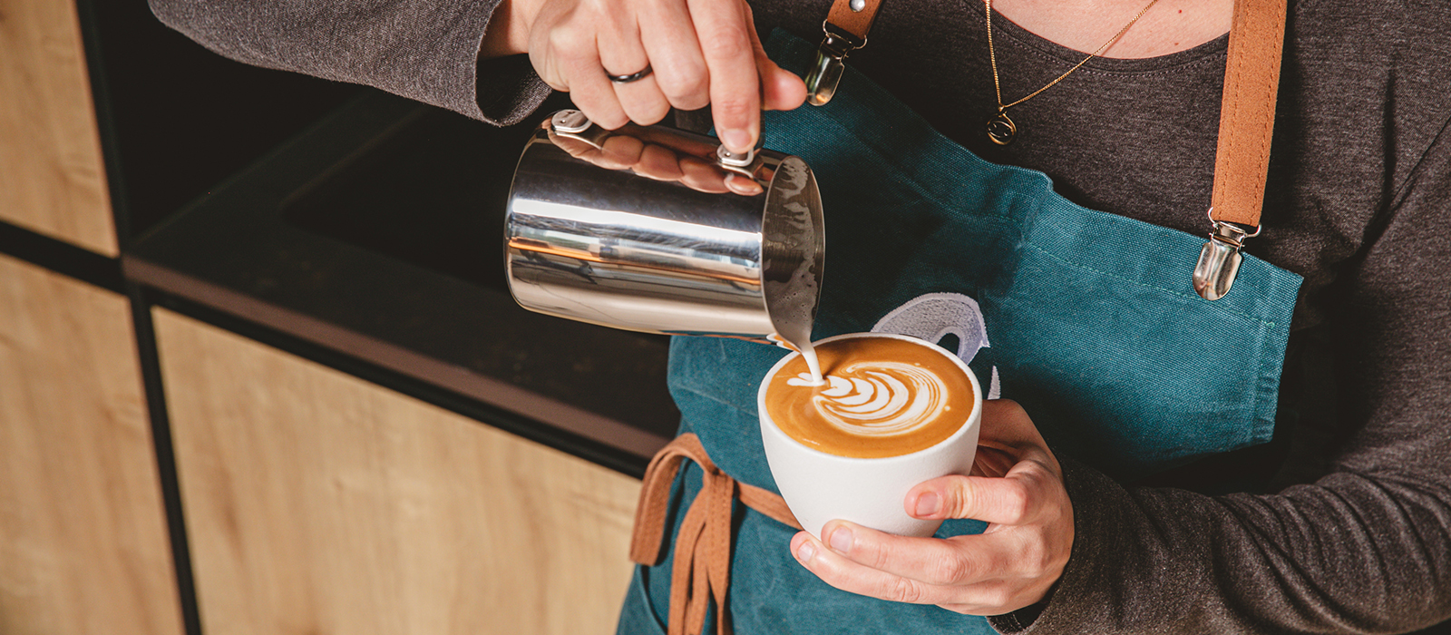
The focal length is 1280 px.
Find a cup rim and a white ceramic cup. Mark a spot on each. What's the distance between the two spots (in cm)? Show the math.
Cup rim: pixel (872, 460), depth: about 50.4 cm
White ceramic cup: pixel (863, 475), depth: about 50.7 cm
Difference across the image: about 0.7 cm
Depth difference = 50.7 - 50.4 = 0.3 cm
Total distance = sqrt(difference across the image^2 + depth difference^2) = sqrt(0.7^2 + 0.3^2) = 0.8 cm
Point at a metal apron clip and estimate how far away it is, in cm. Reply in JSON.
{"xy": [1221, 258], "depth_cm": 56.8}
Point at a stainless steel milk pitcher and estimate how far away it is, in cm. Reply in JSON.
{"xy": [662, 232], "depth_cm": 51.5}
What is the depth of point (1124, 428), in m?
0.61
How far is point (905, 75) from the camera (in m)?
0.64
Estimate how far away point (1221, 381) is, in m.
0.59
